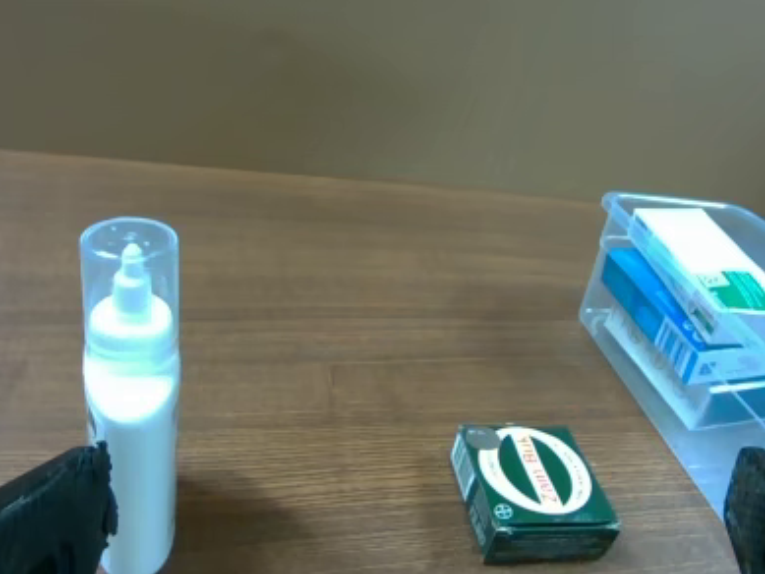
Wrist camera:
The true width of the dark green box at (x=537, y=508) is 0.06 metres.
